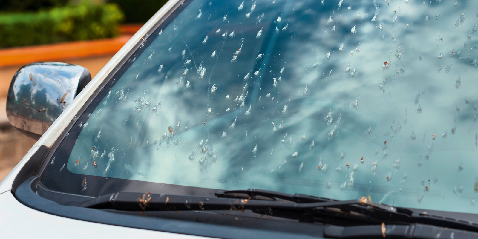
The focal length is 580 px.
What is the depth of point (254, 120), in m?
1.12
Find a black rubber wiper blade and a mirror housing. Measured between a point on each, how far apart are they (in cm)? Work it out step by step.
Black rubber wiper blade: pixel (206, 203), depth ≈ 100.2 cm
Mirror housing: pixel (43, 95), depth ≈ 139.7 cm
Offset across the image ≈ 46.2 cm
Depth offset = 139.7 - 100.2 = 39.5 cm
Straight-line distance = √(offset across the image² + depth offset²) = √(46.2² + 39.5²) = 60.8 cm
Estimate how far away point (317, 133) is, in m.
1.07
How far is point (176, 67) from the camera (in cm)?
125.2
